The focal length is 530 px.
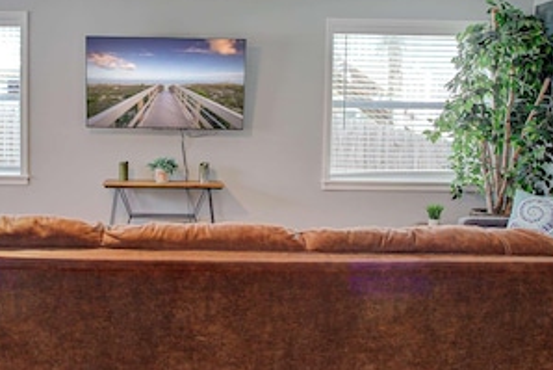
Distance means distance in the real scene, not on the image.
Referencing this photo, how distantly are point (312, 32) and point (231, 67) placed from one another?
77 centimetres

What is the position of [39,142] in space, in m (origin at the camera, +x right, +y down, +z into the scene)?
(-1.98, -0.36, 4.14)

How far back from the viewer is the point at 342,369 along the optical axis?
156cm

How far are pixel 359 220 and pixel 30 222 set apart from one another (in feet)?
11.8

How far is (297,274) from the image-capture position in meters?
1.49

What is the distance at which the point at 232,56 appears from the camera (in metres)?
4.28

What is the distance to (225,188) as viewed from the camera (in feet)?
14.7

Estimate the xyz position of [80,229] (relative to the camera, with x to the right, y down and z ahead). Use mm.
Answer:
(-570, 129, 1465)

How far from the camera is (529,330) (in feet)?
5.36

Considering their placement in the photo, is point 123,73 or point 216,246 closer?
point 216,246

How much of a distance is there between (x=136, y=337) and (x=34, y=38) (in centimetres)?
345

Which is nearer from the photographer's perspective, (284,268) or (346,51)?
(284,268)

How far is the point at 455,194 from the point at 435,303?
3.19 meters

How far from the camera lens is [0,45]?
401 centimetres

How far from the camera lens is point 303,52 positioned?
4503mm

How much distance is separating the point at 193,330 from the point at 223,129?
3.03m

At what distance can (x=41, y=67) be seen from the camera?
4.07m

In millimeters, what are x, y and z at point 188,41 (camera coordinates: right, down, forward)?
(-729, -1159, 4177)

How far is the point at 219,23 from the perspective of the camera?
4339 mm

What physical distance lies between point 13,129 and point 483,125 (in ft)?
12.2
